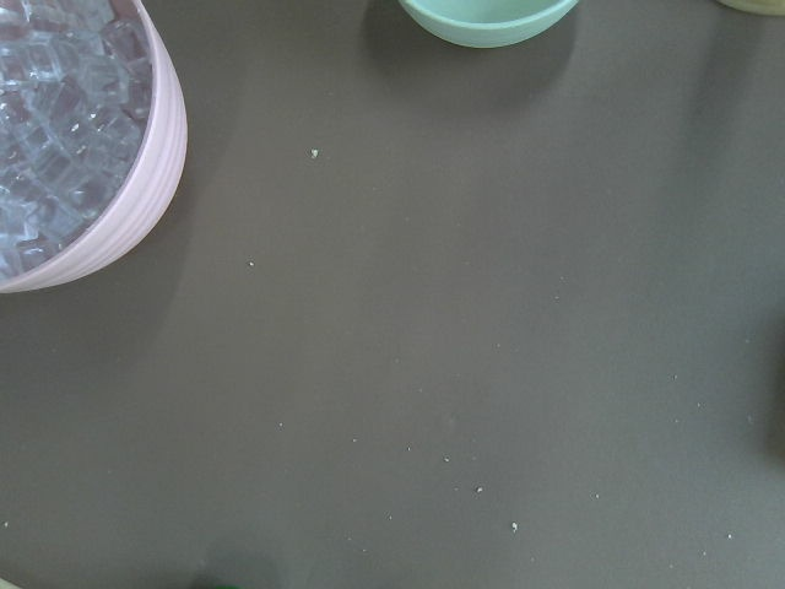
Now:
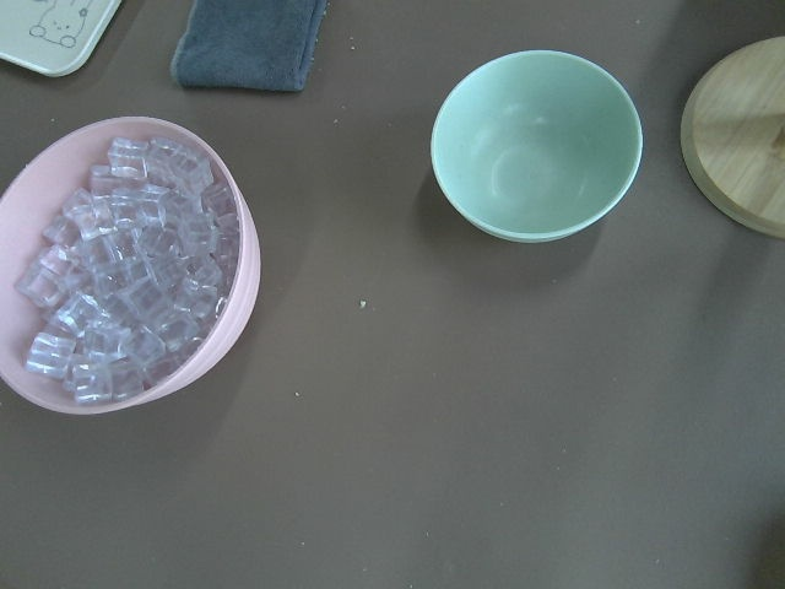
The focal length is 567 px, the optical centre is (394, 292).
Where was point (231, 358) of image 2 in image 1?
[168, 237]
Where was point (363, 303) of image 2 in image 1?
[315, 152]
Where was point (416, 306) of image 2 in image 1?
[376, 146]
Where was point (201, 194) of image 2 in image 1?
[101, 32]
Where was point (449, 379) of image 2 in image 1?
[424, 221]
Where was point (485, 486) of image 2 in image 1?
[478, 330]
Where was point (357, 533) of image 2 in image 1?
[341, 403]
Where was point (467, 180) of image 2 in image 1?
out of view
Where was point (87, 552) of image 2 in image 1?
[32, 477]
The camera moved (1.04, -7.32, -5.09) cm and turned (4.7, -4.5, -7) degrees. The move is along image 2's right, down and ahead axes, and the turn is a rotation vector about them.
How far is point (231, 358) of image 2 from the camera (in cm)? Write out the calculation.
Match in image 1: (168, 237)
Lens distortion: small
Without the rotation = (168, 237) rotated by (-4.7, 4.5, 7) degrees = (225, 261)
Shift in y = 261 - 358 = -97 px
Pixels from centre = 261 - 292 = -31 px
Depth = (focal length * move down - pixels from centre * move ahead) / shift = (567 * (-7.32) - (-31) * (-5.09)) / (-97) = (-4150.44 - 157.79) / (-97) = -4308.23 / (-97) = 44.4 cm
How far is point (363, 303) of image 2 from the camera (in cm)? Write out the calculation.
Match in image 1: (315, 152)
Lens distortion: small
Without the rotation = (315, 152) rotated by (-4.7, 4.5, 7) degrees = (375, 195)
Shift in y = 195 - 303 = -108 px
Pixels from centre = 195 - 292 = -97 px
Depth = (focal length * move down - pixels from centre * move ahead) / shift = (567 * (-7.32) - (-97) * (-5.09)) / (-108) = (-4150.44 - 493.73) / (-108) = -4644.17 / (-108) = 43.0 cm
